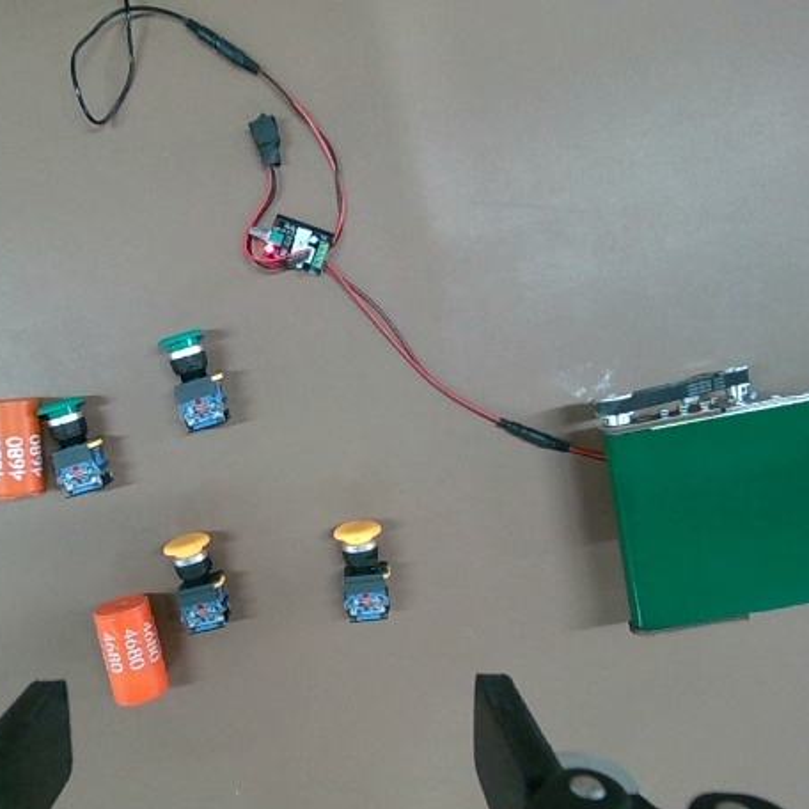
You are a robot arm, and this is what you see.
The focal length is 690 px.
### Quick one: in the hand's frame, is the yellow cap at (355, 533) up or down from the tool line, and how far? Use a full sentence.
The up/down move of the end effector in its own frame that lines it up with the yellow cap at (355, 533) is 5.1 cm down.

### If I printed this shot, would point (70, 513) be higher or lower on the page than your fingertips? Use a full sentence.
In the shot, point (70, 513) appears higher than the fingertips.

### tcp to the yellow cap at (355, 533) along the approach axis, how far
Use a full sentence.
The forward offset of the yellow cap at (355, 533) from the gripper's fingertips along the gripper's axis is 38.1 cm.

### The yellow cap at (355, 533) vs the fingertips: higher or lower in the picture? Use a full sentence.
The yellow cap at (355, 533) is higher in the picture.

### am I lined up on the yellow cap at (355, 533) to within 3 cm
No.

